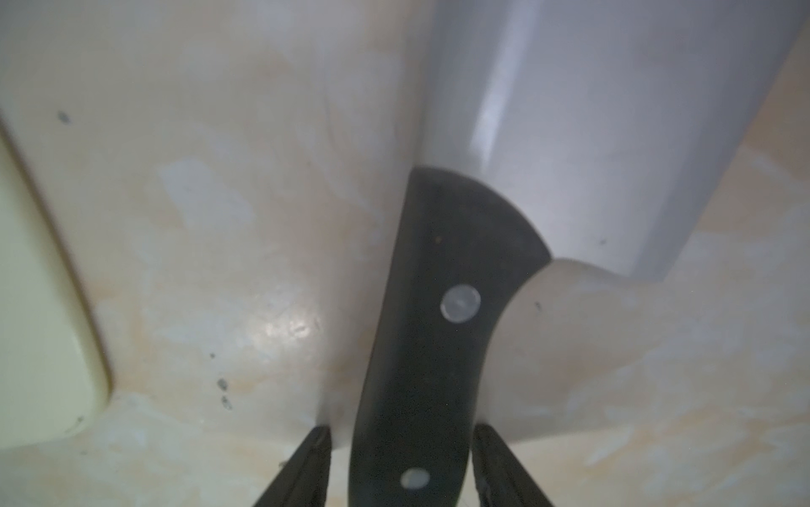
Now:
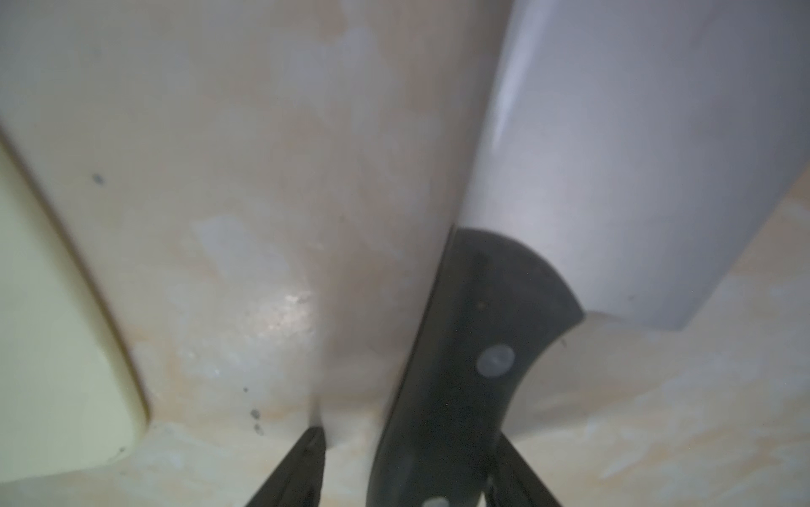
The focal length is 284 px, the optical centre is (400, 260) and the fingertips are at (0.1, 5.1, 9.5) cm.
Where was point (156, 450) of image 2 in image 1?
[119, 426]
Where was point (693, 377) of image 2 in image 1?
[677, 347]
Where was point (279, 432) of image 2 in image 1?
[248, 406]
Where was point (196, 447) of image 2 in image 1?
[161, 422]
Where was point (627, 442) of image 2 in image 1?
[612, 424]
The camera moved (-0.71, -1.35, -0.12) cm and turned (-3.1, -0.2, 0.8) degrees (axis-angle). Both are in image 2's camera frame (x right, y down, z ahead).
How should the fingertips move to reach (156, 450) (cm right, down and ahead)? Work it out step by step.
Match in image 1: (119, 426)
Lens distortion: small
Without the rotation = (119, 426) rotated by (3.1, 0.2, -0.8) degrees = (131, 409)
Shift in y = 409 - 450 = -41 px
Pixels from centre = 409 - 260 = 149 px
Depth = (focal length × move down - pixels from centre × move ahead) / shift = (284 × (-1.35) - 149 × (-0.12)) / (-41) = (-383.4 - (-17.88)) / (-41) = -365.52 / (-41) = 8.9 cm
Right of the camera ≈ -7.7 cm
Down from the camera ≈ 5.6 cm
Offset = (right, down, depth) - fingertips = (-7.7, 5.6, 8.9) - (0.1, 5.1, 9.5) = (-7.8, 0.5, -0.6) cm
Would the fingertips close on that exact spot? no
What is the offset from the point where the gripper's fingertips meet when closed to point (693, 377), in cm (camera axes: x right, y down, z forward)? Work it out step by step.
Match in image 1: (677, 347)
Lens distortion: small
Without the rotation = (677, 347) rotated by (3.1, 0.2, -0.8) degrees = (676, 327)
Shift in y = 327 - 377 = -50 px
Pixels from centre = 327 - 260 = 67 px
Depth = (focal length × move down - pixels from centre × move ahead) / shift = (284 × (-1.35) - 67 × (-0.12)) / (-50) = (-383.4 - (-8.04)) / (-50) = -375.36 / (-50) = 7.5 cm
Right of the camera ≈ 7.8 cm
Down from the camera ≈ 2.9 cm
Offset = (right, down, depth) - fingertips = (7.8, 2.9, 7.5) - (0.1, 5.1, 9.5) = (7.7, -2.2, -2.0) cm
Would the fingertips close on that exact spot? no
